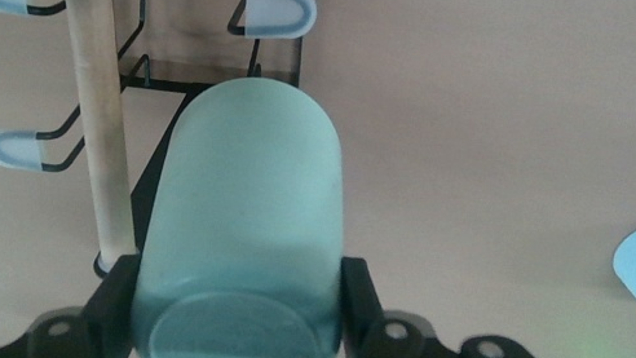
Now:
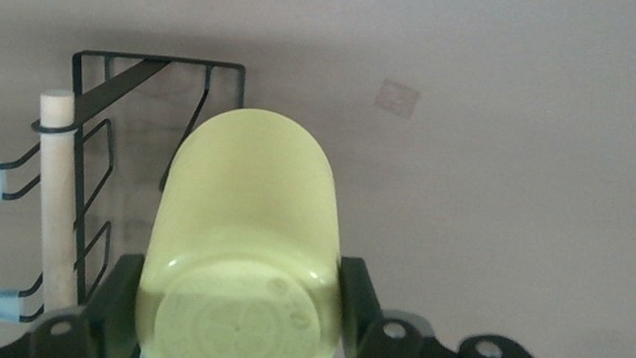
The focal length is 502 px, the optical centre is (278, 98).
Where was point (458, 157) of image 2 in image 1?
out of view
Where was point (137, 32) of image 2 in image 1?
out of view
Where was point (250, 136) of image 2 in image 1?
moved
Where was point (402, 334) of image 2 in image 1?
on the gripper
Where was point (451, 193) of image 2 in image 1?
out of view
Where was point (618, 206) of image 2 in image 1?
out of view
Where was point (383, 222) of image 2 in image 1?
out of view
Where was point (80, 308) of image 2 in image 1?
on the gripper
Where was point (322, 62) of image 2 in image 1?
out of view
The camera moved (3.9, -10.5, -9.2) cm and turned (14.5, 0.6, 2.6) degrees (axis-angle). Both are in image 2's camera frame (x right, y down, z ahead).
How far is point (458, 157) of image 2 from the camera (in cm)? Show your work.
Match in image 1: out of view, so can't triangulate
Estimated depth: about 39.0 cm
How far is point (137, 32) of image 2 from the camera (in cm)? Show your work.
Match in image 1: out of view, so can't triangulate
Estimated depth: about 38.1 cm
